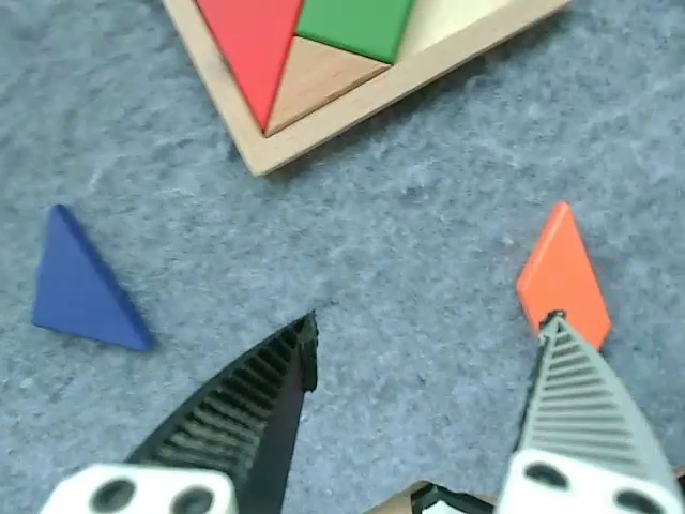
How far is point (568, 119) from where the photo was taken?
0.17 metres

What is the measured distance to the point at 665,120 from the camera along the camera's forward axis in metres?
0.17

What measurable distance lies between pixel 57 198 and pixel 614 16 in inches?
8.34

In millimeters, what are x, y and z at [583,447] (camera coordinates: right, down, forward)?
(40, 31, 80)

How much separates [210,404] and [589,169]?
0.15 m

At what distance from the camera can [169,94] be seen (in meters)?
0.18

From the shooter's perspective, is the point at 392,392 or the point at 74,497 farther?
the point at 392,392

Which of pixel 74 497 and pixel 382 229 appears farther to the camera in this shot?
pixel 382 229

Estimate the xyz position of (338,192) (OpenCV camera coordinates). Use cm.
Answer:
(-0.1, -2.5, 17.9)

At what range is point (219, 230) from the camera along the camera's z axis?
184 mm

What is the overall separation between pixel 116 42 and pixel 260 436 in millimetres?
159

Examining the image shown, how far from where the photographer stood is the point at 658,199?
0.560 ft

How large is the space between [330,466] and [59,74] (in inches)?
7.20

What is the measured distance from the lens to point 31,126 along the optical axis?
0.603 ft

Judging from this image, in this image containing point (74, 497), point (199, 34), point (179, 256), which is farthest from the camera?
point (179, 256)

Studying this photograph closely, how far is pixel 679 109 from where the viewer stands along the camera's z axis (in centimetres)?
16.6

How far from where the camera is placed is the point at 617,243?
174mm

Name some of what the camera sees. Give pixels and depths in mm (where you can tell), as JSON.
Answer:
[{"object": "square wooden tray", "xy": [428, 70], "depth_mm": 163}, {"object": "orange parallelogram", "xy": [562, 278], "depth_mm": 170}, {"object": "tan wooden triangle", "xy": [316, 80], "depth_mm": 165}, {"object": "dark blue triangle", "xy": [80, 290], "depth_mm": 182}, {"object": "red triangle", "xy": [258, 36], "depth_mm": 164}, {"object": "green square", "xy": [359, 16]}]
